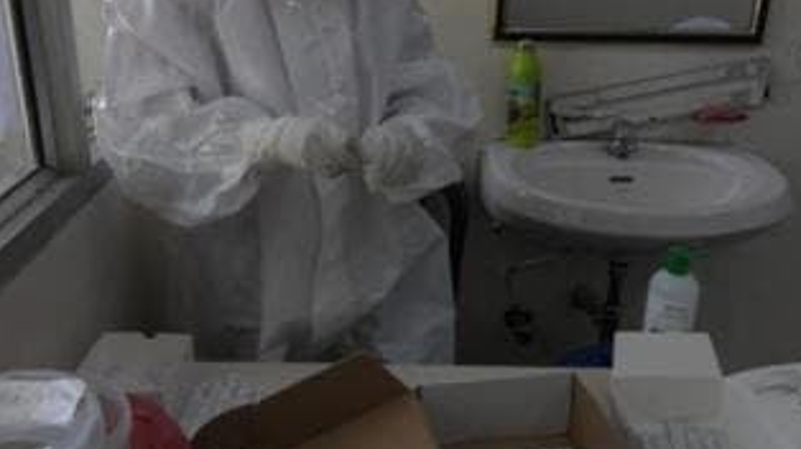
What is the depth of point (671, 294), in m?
1.040
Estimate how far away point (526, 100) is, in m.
1.583
